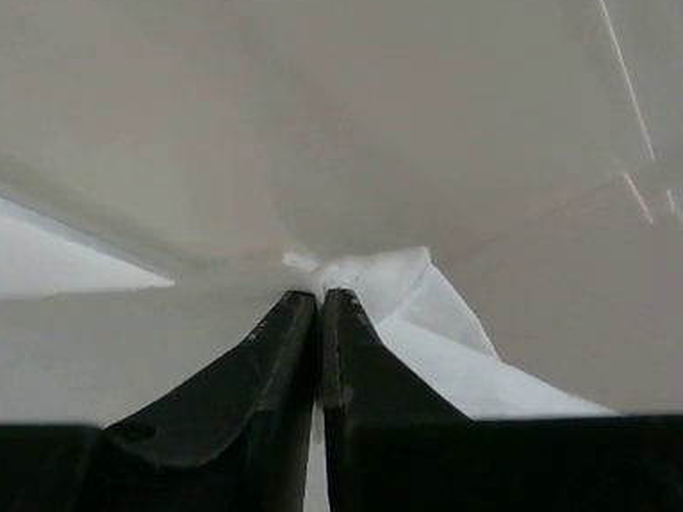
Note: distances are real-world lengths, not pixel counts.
dist pixel (x=263, y=411) to pixel (x=63, y=393): 22.0 inches
pixel (x=305, y=2) depth estimate: 21.2 inches
pixel (x=63, y=393) range from camera: 23.2 inches
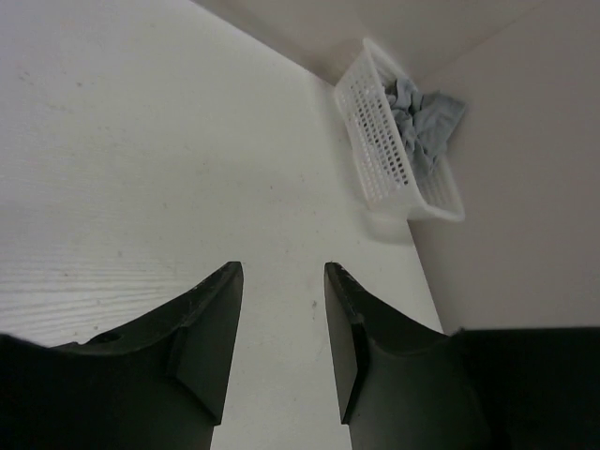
dist pixel (x=539, y=178) to pixel (x=97, y=233): 28.8 inches
pixel (x=539, y=178) depth estimate: 26.5 inches
pixel (x=565, y=94) range from camera: 25.6 inches
